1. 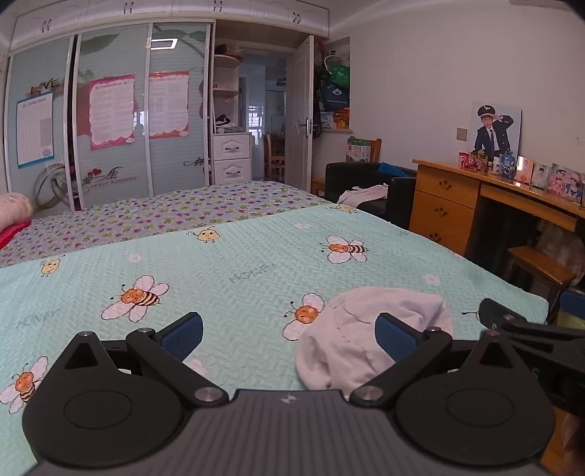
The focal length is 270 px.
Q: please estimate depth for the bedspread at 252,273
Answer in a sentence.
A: It's about 0.62 m away.
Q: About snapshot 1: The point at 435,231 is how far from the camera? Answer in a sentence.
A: The point at 435,231 sits about 1.35 m away.
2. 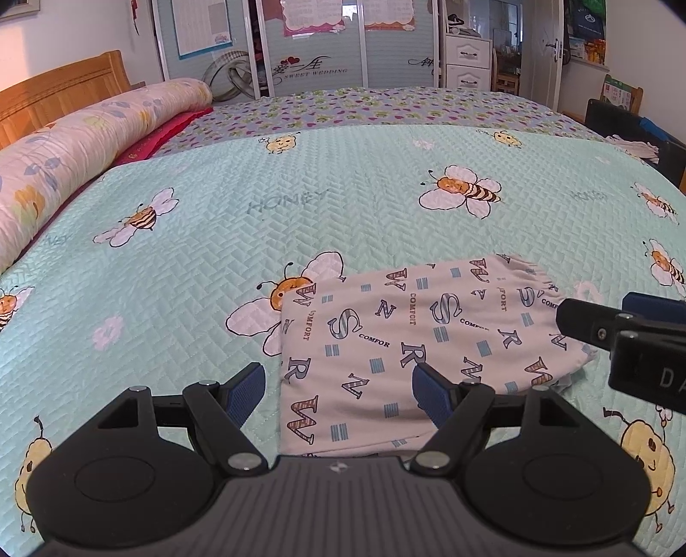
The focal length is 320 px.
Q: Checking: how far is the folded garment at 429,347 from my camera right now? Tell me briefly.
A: Close to 0.23 m.
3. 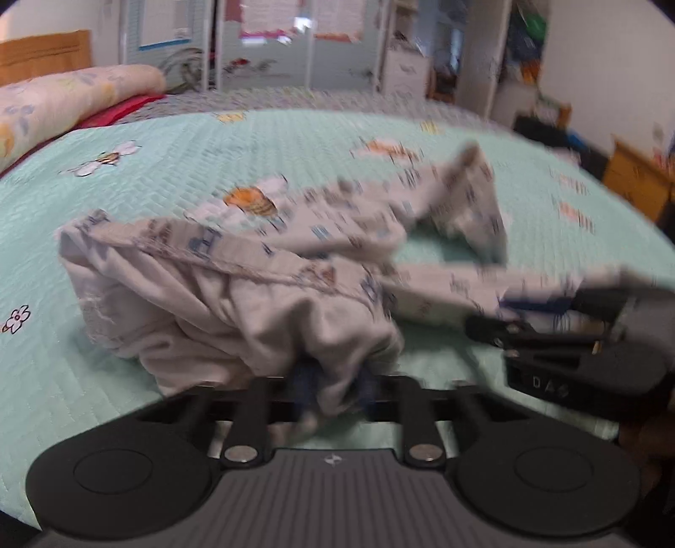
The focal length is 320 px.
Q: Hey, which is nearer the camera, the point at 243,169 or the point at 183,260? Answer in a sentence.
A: The point at 183,260 is in front.
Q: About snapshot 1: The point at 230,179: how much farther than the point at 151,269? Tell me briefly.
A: 1.86 m, approximately.
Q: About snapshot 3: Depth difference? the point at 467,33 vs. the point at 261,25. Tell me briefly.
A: 0.60 m.
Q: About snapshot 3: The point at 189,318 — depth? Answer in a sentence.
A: It's about 0.13 m away.
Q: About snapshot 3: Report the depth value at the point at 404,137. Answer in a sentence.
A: I'd say 0.67 m.
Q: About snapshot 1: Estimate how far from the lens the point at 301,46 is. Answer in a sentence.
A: I'd say 2.42 m.
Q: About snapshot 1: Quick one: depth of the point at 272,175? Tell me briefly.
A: Roughly 3.75 m from the viewpoint.
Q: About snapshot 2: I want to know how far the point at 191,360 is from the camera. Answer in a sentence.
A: It's roughly 0.28 m from the lens.
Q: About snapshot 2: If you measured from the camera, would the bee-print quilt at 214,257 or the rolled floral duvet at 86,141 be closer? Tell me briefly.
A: Looks like the bee-print quilt.
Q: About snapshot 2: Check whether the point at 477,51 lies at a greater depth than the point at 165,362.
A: yes
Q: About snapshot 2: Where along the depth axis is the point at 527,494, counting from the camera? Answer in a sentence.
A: The point at 527,494 sits about 0.04 m away.
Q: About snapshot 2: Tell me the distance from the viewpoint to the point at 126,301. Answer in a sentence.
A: I'd estimate 0.34 m.
